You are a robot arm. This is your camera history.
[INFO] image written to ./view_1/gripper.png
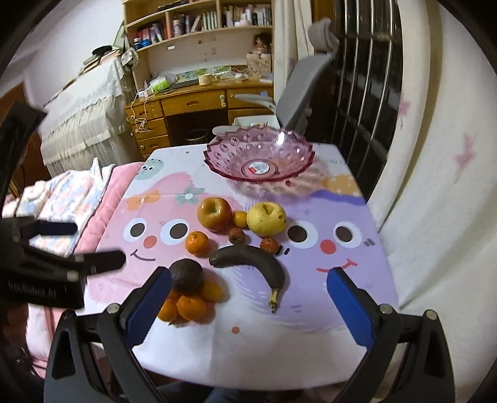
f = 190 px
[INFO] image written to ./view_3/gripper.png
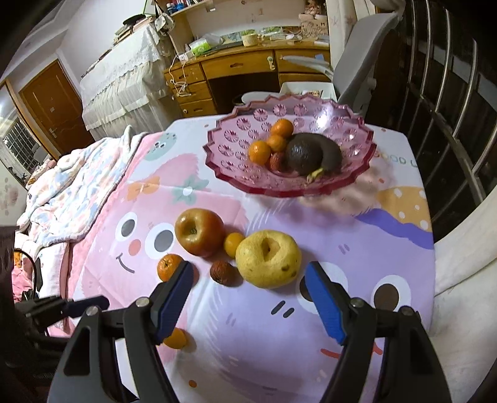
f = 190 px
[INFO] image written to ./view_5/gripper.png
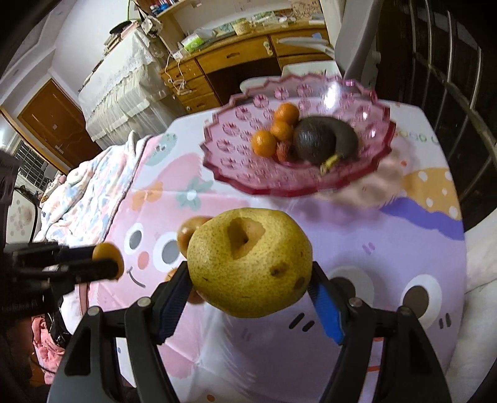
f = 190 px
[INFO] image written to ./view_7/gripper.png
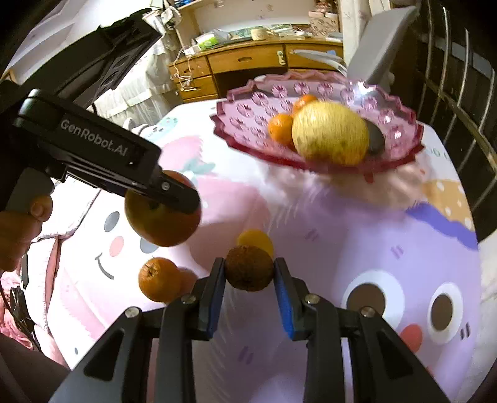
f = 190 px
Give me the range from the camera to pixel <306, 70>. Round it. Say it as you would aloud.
Seventy-nine centimetres

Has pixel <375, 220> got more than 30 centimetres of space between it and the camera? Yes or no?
No

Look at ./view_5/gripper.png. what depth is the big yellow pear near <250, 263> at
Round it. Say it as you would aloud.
Eight centimetres

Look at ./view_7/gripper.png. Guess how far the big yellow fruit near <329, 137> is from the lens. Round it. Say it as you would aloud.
Thirteen centimetres

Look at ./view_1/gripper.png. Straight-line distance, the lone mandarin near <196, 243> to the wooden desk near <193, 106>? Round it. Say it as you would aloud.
One hundred nineteen centimetres

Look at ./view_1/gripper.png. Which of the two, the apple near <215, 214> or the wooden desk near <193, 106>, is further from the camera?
The wooden desk

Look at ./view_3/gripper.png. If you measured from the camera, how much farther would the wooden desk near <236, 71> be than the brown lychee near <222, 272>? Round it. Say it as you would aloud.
Seventy-two centimetres

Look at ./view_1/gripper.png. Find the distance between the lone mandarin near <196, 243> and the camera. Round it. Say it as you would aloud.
Thirty-two centimetres

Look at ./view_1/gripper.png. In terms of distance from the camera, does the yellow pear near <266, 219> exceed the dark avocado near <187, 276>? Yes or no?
Yes

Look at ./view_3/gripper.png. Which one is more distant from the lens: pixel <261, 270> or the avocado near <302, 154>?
The avocado near <302, 154>

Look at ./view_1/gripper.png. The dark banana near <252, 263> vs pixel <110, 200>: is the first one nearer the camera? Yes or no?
Yes

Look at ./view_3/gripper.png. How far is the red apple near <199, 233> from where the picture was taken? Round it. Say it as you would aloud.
Twenty-three centimetres

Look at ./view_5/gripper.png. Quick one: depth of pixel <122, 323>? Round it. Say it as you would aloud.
Six centimetres

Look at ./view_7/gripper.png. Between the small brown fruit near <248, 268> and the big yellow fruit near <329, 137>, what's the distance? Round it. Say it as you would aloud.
Eleven centimetres

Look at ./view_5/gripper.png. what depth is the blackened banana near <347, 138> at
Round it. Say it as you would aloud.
Twenty centimetres

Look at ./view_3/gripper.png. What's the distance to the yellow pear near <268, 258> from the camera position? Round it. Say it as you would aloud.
Nineteen centimetres

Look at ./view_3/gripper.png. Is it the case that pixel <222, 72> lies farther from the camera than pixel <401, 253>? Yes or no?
Yes

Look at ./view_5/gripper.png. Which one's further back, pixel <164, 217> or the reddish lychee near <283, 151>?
Pixel <164, 217>

